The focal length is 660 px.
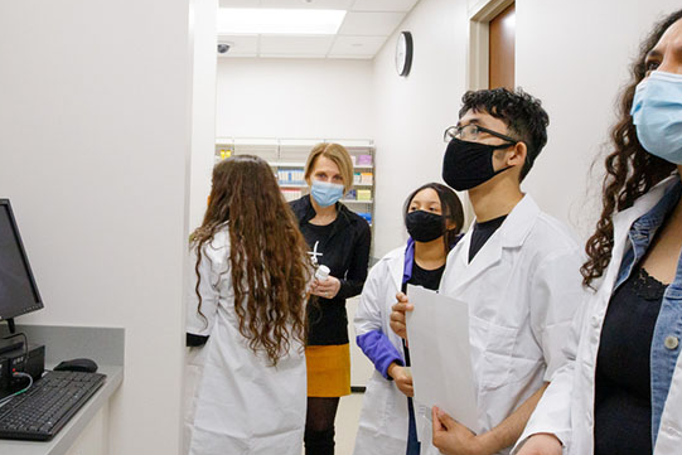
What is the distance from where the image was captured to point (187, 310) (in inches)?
72.3

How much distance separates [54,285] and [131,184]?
34 centimetres

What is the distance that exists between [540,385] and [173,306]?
3.06 feet

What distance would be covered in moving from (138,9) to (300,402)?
1185 mm

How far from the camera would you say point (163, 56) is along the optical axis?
5.77 feet

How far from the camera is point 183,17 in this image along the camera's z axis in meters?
1.76

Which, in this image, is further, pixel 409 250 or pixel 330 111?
pixel 330 111

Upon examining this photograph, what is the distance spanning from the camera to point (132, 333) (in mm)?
1724

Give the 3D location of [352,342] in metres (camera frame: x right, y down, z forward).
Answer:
(0.08, 0.90, 5.14)

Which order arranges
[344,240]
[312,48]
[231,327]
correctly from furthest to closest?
[312,48]
[344,240]
[231,327]

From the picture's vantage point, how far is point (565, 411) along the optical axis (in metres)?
1.09

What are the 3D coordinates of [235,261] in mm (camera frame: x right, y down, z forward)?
(-304, 98, 1869)

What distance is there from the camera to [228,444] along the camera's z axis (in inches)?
71.7

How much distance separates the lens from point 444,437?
138cm

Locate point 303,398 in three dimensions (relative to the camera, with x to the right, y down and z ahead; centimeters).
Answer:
(-11, 52, 195)

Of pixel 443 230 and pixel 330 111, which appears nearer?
pixel 443 230

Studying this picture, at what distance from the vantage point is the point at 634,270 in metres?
1.04

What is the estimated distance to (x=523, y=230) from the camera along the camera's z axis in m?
1.46

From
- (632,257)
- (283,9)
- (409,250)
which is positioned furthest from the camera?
(283,9)

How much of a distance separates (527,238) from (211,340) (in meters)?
0.94

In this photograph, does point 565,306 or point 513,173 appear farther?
point 513,173

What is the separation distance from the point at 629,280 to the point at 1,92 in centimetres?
157

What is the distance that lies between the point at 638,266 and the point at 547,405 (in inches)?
10.6
